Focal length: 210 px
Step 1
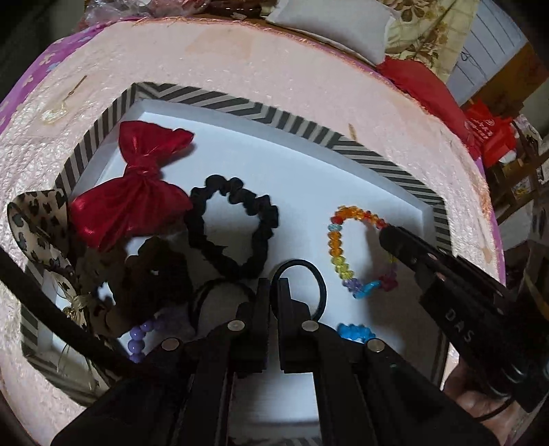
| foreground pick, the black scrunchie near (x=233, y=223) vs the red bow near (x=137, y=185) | the red bow |
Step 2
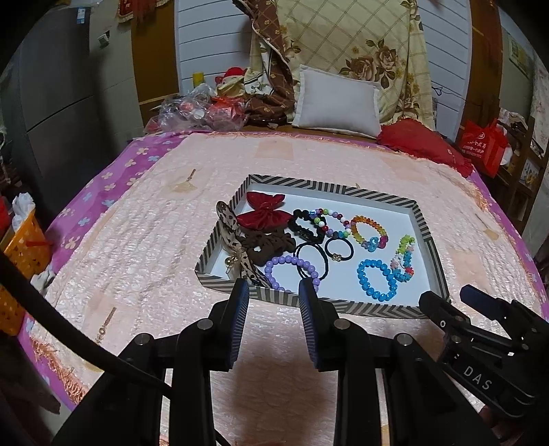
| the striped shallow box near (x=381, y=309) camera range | 20.3 centimetres |
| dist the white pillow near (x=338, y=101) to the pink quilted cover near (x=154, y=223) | 88.3 centimetres |
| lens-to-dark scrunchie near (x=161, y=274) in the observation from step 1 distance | 10.0 centimetres |
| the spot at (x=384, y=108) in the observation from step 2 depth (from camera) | 82.8 centimetres |
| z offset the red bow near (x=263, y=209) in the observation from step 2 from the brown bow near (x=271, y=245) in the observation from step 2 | 6.0 centimetres |
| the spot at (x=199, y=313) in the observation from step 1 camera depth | 11.5 centimetres |
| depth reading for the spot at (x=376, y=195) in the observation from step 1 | 18.6 centimetres |
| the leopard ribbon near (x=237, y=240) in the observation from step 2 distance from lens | 28.0 centimetres |
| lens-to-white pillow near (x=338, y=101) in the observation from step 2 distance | 79.2 centimetres |
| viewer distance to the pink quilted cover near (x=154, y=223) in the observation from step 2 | 34.5 centimetres |
